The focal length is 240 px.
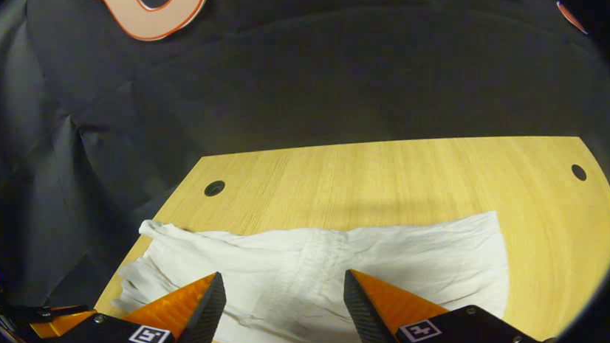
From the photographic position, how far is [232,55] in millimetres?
361

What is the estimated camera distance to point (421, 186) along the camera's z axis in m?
0.379

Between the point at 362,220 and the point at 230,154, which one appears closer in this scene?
the point at 362,220

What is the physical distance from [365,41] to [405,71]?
8.6 centimetres

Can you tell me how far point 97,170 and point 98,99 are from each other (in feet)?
0.906

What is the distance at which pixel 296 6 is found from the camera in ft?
0.897

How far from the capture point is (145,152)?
0.600 metres

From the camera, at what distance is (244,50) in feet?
1.150

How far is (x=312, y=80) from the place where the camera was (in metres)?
0.385

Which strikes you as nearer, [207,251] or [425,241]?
[425,241]

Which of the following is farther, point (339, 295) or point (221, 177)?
point (221, 177)

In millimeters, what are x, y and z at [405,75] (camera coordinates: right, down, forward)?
(173, -181, 343)

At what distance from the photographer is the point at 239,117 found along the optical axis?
0.484m

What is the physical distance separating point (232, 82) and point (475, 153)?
51.3 cm

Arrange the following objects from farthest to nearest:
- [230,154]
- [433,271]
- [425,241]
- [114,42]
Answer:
[230,154] → [114,42] → [425,241] → [433,271]

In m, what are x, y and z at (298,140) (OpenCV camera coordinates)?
(-0.013, -0.077, 0.516)

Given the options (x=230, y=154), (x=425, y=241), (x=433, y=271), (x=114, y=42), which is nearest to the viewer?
(x=433, y=271)

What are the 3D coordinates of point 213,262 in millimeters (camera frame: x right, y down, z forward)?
(-139, 163, 324)

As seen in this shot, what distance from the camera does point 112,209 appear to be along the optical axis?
60.2 cm

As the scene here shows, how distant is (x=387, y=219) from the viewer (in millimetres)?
348

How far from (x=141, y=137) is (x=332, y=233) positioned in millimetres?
615

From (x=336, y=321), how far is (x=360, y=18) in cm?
45.0

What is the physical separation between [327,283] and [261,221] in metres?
0.194
